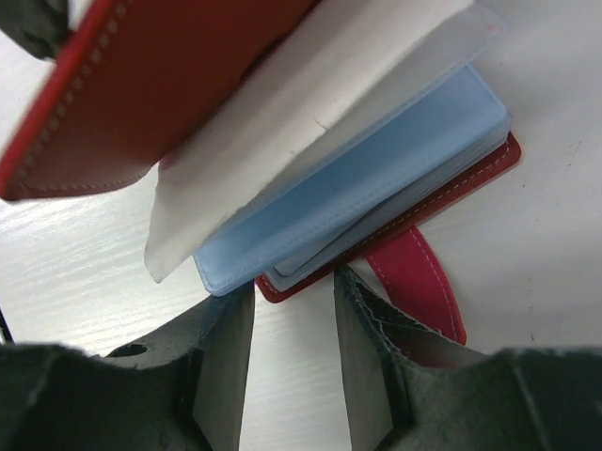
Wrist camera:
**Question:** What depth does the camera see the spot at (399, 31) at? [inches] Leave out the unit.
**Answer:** 3.0

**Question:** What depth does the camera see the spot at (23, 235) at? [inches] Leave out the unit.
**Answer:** 7.7

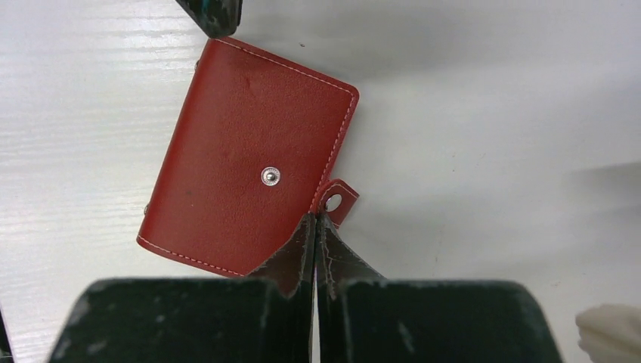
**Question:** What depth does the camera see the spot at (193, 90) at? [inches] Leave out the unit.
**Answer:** 5.8

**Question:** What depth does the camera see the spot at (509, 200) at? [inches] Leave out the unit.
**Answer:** 7.4

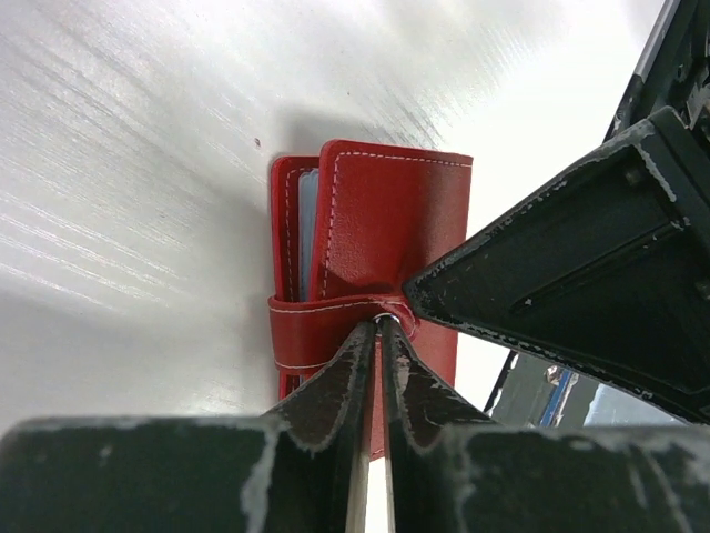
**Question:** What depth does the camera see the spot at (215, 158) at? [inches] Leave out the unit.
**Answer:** 5.1

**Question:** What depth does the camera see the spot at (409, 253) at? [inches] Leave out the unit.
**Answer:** 6.1

